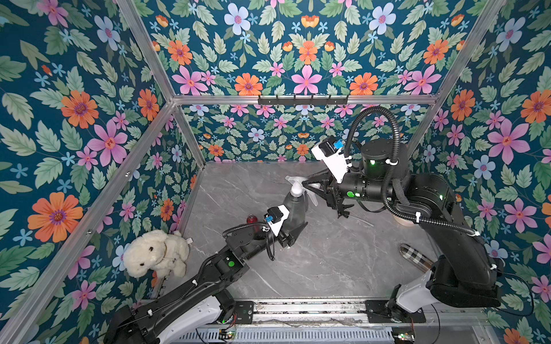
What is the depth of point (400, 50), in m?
0.810
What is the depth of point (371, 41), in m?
0.782
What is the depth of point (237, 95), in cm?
94.8
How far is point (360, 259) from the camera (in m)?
0.879
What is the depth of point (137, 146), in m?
0.744
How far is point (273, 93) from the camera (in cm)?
94.9
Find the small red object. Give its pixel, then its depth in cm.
(251, 219), 87.1 cm
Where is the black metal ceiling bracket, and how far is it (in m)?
(277, 101), 0.936 m
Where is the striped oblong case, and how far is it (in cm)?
(412, 256), 85.0 cm
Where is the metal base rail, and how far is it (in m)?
(351, 321), 0.738 m
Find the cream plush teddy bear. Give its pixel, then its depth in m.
(158, 252), 0.735 m
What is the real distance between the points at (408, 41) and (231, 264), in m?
0.975
